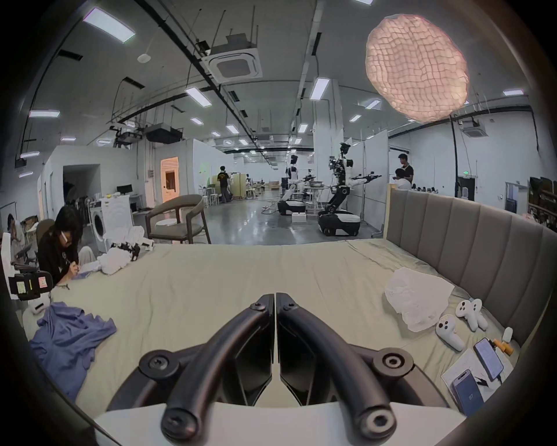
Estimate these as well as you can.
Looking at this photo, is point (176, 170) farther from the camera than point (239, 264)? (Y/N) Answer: Y
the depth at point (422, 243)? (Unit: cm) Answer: Point (422, 243) has a depth from the camera of 64 cm.
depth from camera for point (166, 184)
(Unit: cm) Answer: Point (166, 184) sits 634 cm from the camera.
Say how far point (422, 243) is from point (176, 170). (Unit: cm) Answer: The actual distance between point (422, 243) and point (176, 170) is close to 814 cm.
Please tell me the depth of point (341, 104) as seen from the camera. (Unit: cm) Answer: Seen from the camera, point (341, 104) lies at a depth of 526 cm.
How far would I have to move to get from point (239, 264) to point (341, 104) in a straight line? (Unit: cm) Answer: From point (239, 264) to point (341, 104) it is 726 cm.
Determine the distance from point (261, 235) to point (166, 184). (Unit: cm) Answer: Between point (261, 235) and point (166, 184), the distance is 634 cm.
